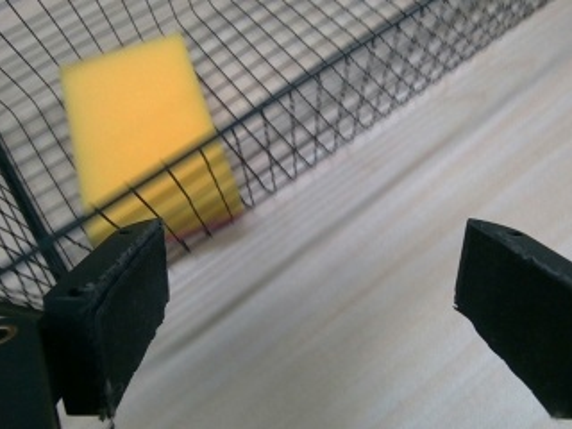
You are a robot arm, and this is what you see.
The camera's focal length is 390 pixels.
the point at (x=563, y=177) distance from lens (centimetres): 20.4
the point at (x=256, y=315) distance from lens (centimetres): 18.8
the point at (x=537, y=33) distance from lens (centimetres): 23.9
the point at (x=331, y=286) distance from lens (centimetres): 19.0
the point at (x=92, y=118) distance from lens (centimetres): 19.1
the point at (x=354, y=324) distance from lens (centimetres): 18.4
